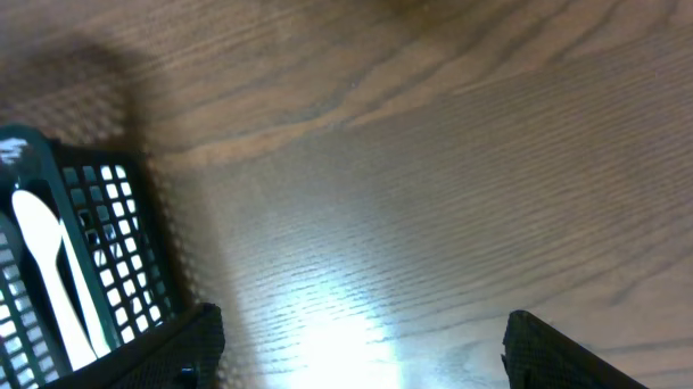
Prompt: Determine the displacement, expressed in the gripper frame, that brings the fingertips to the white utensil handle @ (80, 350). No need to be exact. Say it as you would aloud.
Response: Left: twenty-two centimetres; down: fifteen centimetres; forward: fourteen centimetres

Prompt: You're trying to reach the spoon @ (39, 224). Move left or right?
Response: Left

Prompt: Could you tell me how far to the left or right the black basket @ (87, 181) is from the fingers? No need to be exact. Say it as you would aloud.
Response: Left: sixteen centimetres

